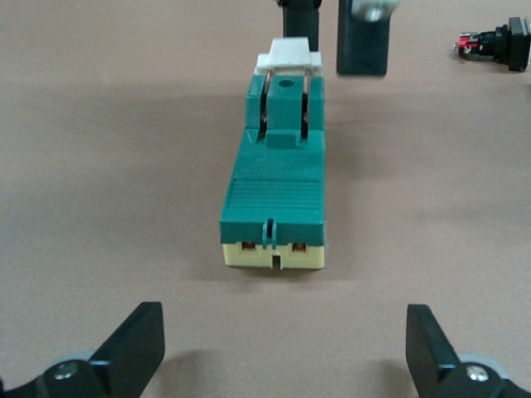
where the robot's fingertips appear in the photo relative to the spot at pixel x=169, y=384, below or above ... above
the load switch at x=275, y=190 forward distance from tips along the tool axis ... 2 centimeters
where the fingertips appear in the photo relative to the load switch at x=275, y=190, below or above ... below
